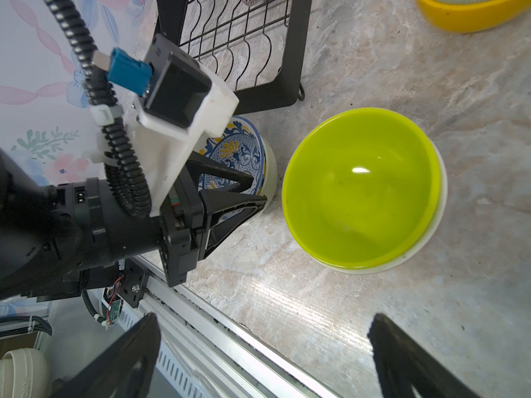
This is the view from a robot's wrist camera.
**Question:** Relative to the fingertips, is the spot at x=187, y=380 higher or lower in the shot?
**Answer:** lower

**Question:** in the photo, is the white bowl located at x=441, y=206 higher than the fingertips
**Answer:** yes

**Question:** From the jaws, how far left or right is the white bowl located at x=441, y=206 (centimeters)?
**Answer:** right 10.8 centimeters

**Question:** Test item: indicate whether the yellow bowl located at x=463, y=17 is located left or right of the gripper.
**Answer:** right

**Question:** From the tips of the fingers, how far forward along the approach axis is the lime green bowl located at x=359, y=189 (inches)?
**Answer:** 5.0 inches

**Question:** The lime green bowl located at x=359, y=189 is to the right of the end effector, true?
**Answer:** yes

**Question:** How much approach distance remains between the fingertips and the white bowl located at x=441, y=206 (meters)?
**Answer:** 0.061 meters

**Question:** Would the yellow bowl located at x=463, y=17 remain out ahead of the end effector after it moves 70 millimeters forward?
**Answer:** yes

